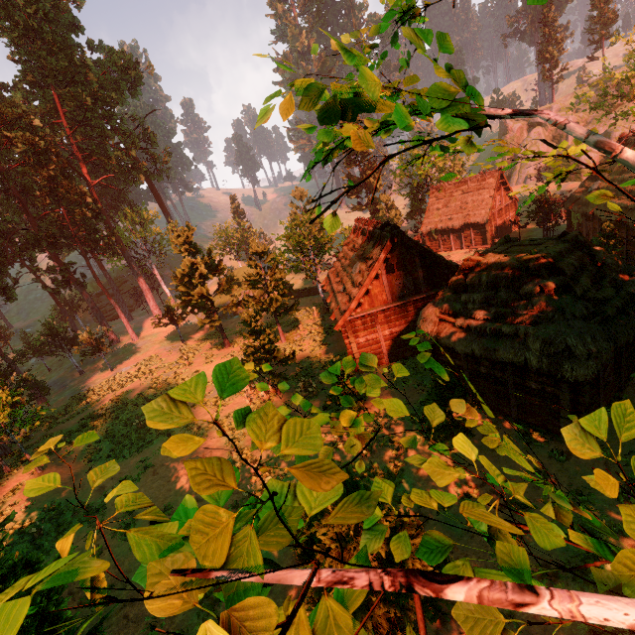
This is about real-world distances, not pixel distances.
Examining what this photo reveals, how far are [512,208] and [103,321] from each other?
5405 centimetres

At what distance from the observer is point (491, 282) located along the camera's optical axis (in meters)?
12.6

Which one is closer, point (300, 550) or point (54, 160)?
point (300, 550)

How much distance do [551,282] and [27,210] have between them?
48.7m

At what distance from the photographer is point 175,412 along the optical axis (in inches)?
65.9

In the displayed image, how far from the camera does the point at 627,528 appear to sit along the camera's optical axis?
168 cm

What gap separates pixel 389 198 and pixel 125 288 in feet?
168

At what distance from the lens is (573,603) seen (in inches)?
49.6

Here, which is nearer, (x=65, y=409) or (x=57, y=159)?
(x=65, y=409)

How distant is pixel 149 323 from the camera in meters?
46.8

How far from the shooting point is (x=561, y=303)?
10.6m

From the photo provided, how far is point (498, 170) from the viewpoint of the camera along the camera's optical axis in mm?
35969

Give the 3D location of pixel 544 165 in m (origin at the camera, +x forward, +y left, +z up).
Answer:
(56.09, -40.05, 26.91)

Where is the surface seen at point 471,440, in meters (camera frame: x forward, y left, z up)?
(13.14, -6.39, -5.07)

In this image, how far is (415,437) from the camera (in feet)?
13.8

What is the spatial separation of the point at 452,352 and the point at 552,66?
73.9 m

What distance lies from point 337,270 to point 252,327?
1006 cm

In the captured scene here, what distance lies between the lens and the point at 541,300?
11.0 m

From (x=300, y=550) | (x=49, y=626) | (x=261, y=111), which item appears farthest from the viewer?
(x=300, y=550)

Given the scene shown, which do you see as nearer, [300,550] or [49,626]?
[49,626]

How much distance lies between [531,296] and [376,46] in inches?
414

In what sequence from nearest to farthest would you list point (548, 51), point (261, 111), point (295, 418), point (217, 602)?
point (295, 418), point (261, 111), point (217, 602), point (548, 51)

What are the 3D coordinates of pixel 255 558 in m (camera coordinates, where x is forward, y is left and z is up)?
(1.23, 0.24, -0.93)
